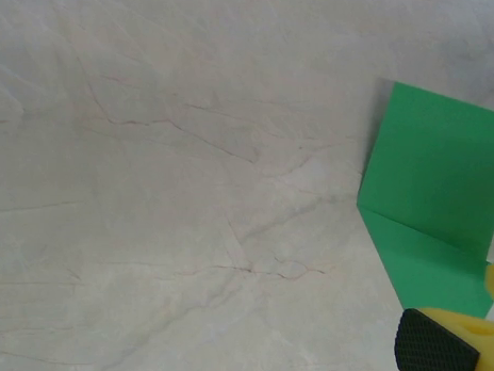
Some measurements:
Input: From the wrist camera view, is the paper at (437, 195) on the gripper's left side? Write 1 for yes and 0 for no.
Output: 0
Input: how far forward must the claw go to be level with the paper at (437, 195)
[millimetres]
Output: 199 millimetres
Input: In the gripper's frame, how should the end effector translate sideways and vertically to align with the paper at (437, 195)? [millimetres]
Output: right 183 millimetres, down 76 millimetres
